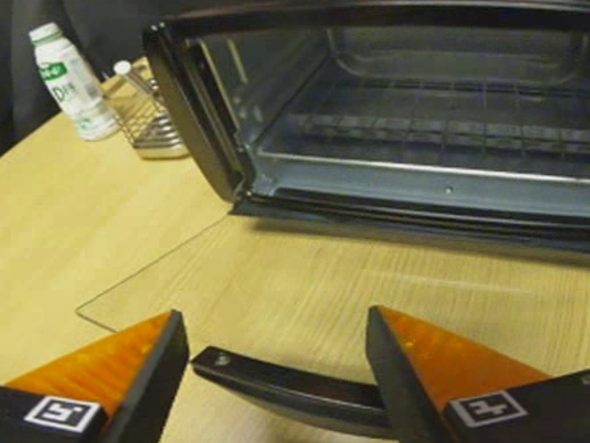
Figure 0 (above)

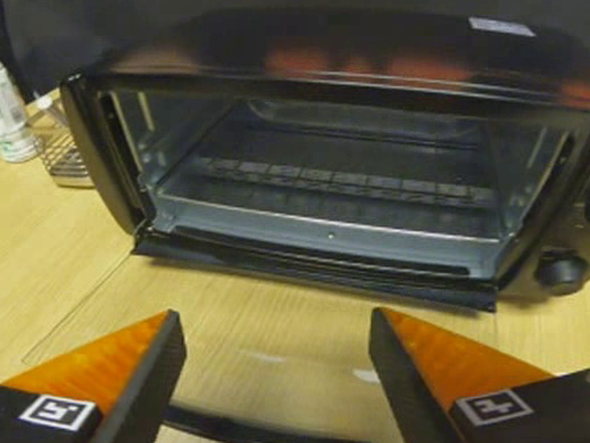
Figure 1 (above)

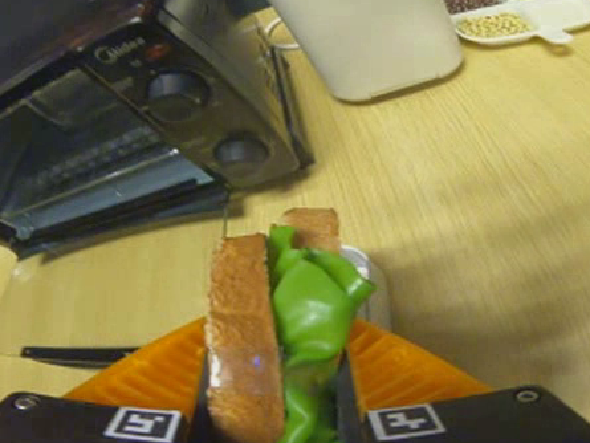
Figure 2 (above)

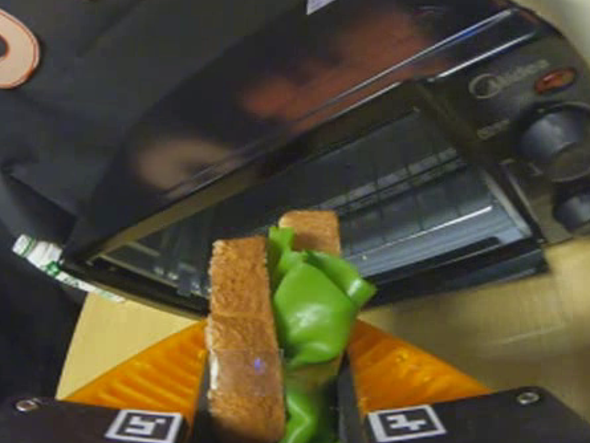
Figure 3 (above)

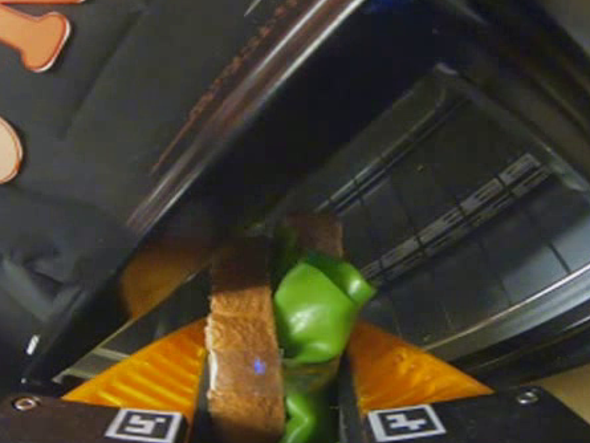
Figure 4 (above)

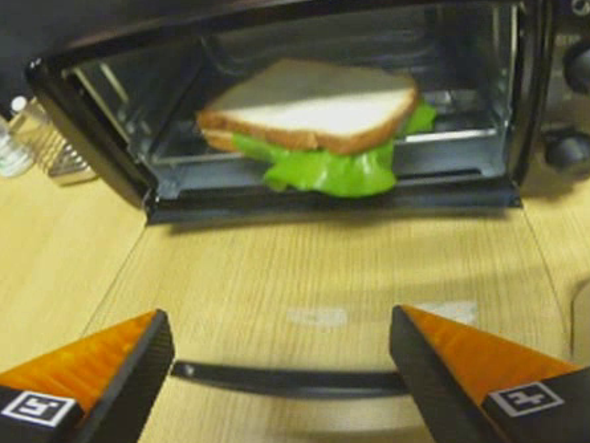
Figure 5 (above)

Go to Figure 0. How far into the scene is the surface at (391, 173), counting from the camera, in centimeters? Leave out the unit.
31.3
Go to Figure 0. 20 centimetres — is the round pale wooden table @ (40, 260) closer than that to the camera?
No.
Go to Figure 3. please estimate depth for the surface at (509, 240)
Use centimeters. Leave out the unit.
23.6
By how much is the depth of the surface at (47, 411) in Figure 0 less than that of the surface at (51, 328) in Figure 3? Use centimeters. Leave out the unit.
98.7
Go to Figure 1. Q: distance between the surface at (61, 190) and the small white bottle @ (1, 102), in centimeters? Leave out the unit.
15.8
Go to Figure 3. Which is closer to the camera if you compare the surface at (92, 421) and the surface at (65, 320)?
surface at (92, 421)
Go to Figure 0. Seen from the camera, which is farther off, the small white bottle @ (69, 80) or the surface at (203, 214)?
small white bottle @ (69, 80)
